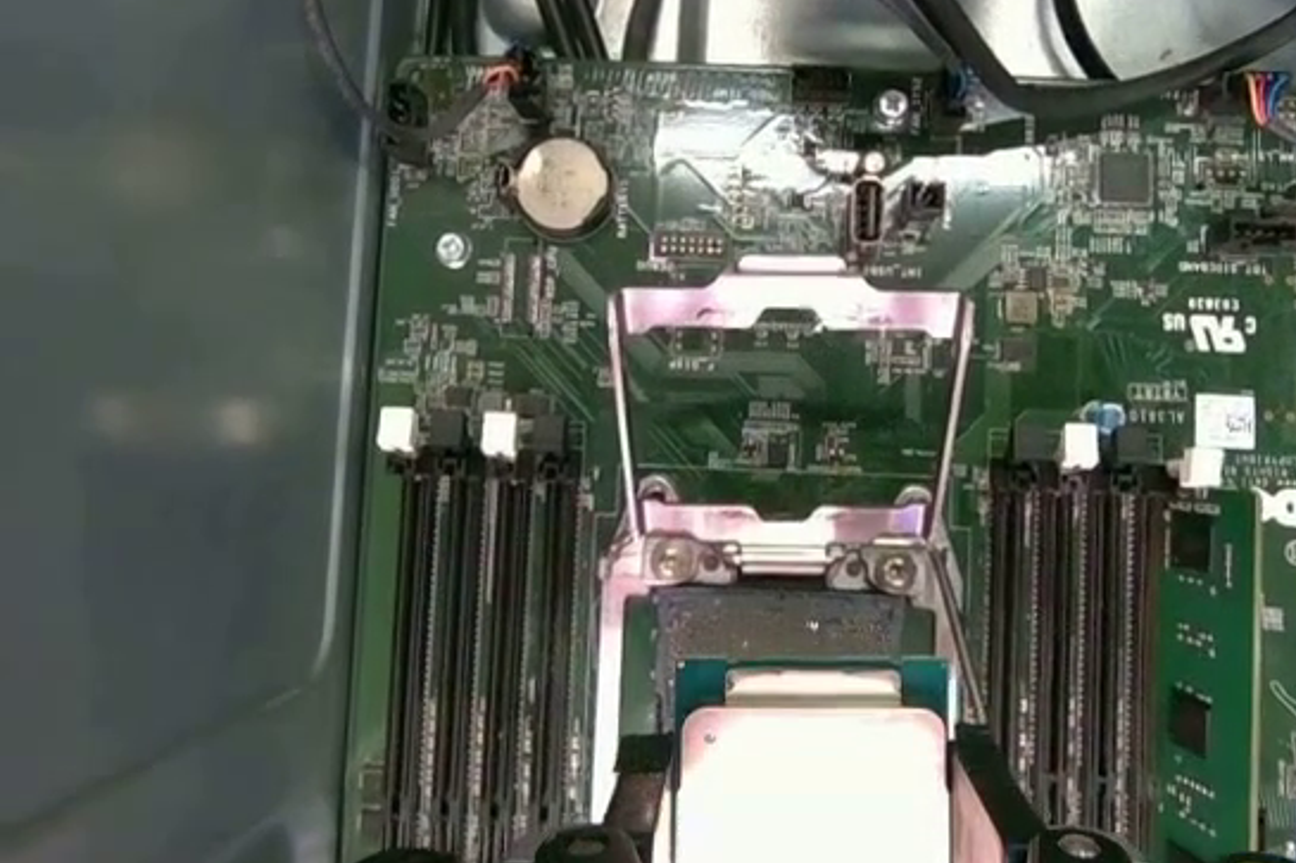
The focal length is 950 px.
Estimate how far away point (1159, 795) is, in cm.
18.7
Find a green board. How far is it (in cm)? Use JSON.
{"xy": [1149, 262], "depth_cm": 20.5}
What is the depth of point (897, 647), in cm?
19.6
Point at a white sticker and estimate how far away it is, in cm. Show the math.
Position in the image: (1223, 417)
Opposite edges: (1194, 423), (1254, 423)
Size in pixels = 1254 − 1194 = 60 px
Physical size ≈ 1.3 cm
Depth = focal length × physical size ÷ size in pixels = 950 × 1.3 ÷ 60 = 20.6 cm
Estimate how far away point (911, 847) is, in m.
0.14
